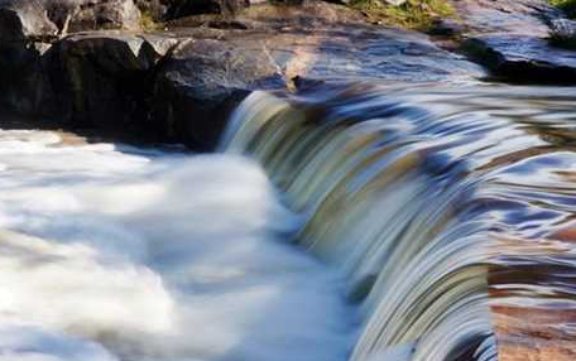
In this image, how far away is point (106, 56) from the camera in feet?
38.3

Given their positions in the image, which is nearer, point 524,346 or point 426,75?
point 524,346

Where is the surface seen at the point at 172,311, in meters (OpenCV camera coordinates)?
(-0.71, 0.80, 5.88)

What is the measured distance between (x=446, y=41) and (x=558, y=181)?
797 cm

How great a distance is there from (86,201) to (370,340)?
458 centimetres

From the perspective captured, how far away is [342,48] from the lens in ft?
39.3

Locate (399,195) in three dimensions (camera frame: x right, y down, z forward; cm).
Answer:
(67, 9, 593)

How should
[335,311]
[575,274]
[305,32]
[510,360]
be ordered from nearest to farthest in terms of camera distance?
1. [510,360]
2. [575,274]
3. [335,311]
4. [305,32]

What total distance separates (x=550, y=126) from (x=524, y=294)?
4.04m

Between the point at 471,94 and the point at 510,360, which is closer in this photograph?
the point at 510,360

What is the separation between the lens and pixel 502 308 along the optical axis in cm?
318

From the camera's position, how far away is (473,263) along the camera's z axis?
3830 millimetres

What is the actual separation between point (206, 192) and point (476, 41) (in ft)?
18.1

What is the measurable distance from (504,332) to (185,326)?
2.94 meters

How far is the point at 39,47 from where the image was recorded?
1218 cm

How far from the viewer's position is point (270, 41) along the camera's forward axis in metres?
12.1

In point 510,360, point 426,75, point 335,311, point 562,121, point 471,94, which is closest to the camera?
point 510,360

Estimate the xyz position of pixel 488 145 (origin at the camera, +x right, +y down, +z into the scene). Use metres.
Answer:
(1.30, -0.22, 6.42)

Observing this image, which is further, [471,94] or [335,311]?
[471,94]

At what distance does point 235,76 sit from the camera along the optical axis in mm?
10894

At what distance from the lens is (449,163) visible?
595 cm

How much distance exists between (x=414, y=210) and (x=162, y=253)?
245 centimetres

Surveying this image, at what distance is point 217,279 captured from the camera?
6.55 m
